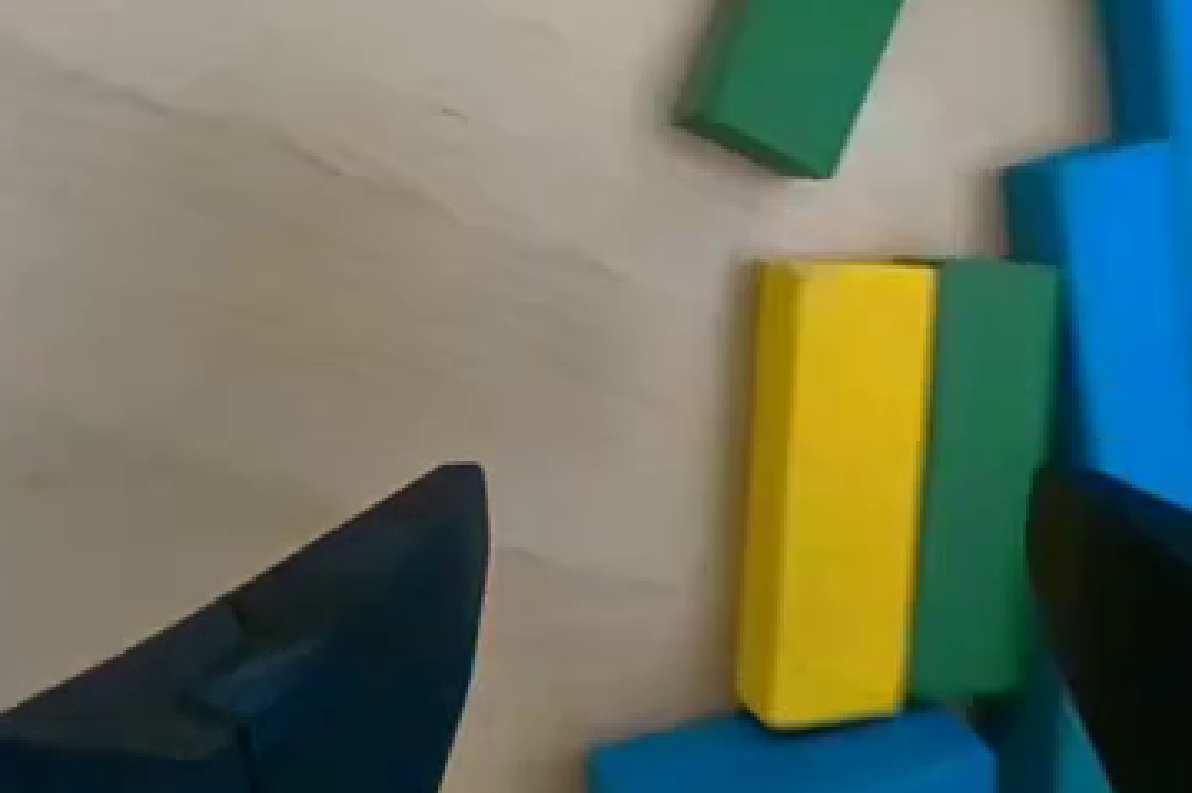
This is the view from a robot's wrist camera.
The true width of the yellow bar at (x=841, y=313) is 1.1 inches.
From one end to the other, the yellow bar at (x=841, y=313) is roughly 3.0 inches.
